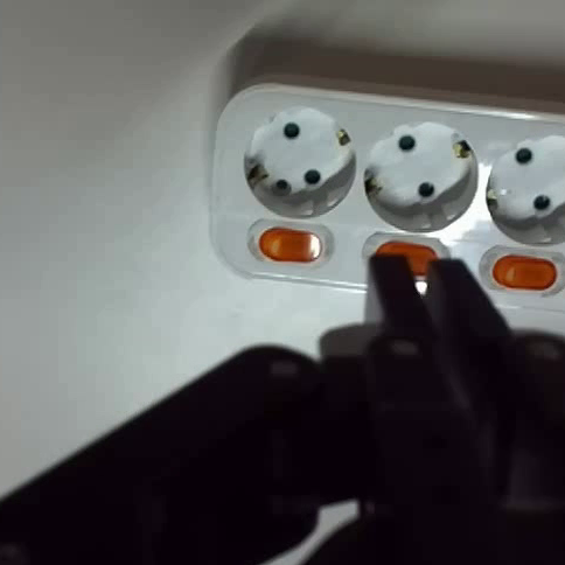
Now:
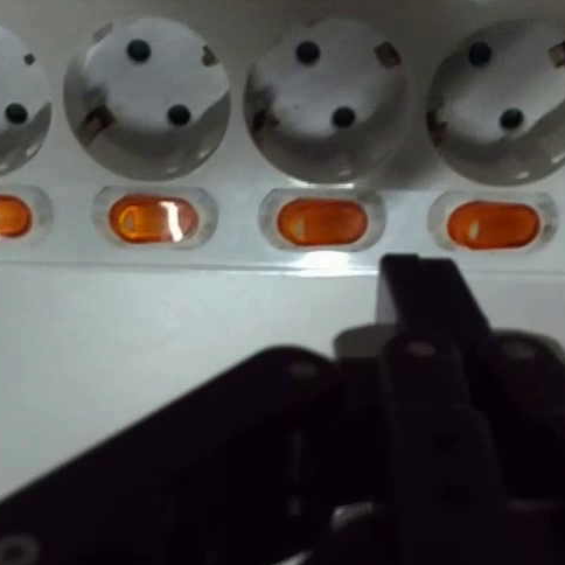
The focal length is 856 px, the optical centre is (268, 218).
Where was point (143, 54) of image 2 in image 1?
[408, 145]
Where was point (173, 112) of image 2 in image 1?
[422, 187]
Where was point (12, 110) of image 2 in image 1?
[309, 174]
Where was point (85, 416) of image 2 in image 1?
hidden
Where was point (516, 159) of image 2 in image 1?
out of view
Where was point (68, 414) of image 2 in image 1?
hidden
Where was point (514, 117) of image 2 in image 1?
out of view
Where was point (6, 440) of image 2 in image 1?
hidden
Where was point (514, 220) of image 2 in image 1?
out of view
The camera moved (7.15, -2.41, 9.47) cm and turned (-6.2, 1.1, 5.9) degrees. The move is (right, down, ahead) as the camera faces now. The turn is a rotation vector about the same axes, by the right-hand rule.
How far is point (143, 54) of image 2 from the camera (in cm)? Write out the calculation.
Same point in image 1: (408, 145)
Lens distortion: small
Corrected for the turn = (408, 145) rotated by (6.2, -1.1, -5.9) degrees = (380, 38)
Disparity in x = 380 - 143 = 237 px
Pixels from centre = 380 - 268 = 112 px
Depth = (focal length · move right - pixels from centre · move ahead) / disparity = (856 · 7.15 - 112 · 9.47) / 237 = (6120.4 - 1060.64) / 237 = 5059.76 / 237 = 21.3 cm
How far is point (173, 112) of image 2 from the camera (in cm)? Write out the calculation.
Same point in image 1: (422, 187)
Lens distortion: small
Corrected for the turn = (422, 187) rotated by (6.2, -1.1, -5.9) degrees = (398, 79)
Disparity in x = 398 - 173 = 225 px
Pixels from centre = 398 - 268 = 130 px
Depth = (focal length · move right - pixels from centre · move ahead) / disparity = (856 · 7.15 - 130 · 9.47) / 225 = (6120.4 - 1231.1) / 225 = 4889.3 / 225 = 21.7 cm
